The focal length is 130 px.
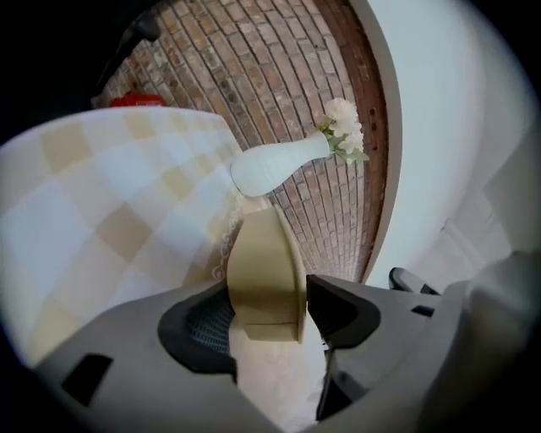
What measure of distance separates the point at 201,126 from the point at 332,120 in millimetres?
245

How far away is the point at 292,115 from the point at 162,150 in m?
0.53

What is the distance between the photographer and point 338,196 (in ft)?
2.37

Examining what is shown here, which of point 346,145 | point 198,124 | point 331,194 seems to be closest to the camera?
point 198,124

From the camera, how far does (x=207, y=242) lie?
0.13 m

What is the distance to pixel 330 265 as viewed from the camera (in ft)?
4.19

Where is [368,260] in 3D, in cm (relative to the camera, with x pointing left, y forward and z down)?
(-123.5, 134.0, 57.9)

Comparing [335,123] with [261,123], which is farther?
[261,123]

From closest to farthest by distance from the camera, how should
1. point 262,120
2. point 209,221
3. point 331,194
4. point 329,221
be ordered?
point 209,221 < point 262,120 < point 331,194 < point 329,221

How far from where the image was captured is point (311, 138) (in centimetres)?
22.9

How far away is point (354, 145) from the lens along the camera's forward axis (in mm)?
204

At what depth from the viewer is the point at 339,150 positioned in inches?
8.92

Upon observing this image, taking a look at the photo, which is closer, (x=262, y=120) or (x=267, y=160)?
(x=267, y=160)

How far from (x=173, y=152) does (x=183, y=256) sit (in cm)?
11.8

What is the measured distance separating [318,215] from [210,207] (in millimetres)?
754

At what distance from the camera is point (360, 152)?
213mm

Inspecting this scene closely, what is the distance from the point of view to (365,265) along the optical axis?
1.42 m

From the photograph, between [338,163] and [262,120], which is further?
[338,163]

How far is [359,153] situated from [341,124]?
0.233 feet

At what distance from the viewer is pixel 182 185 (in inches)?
4.80

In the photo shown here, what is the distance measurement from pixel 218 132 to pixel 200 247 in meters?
0.28

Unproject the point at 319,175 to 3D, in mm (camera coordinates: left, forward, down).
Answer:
(-255, 632, -210)

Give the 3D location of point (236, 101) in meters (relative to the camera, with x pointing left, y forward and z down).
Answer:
(0.137, 0.401, -0.453)
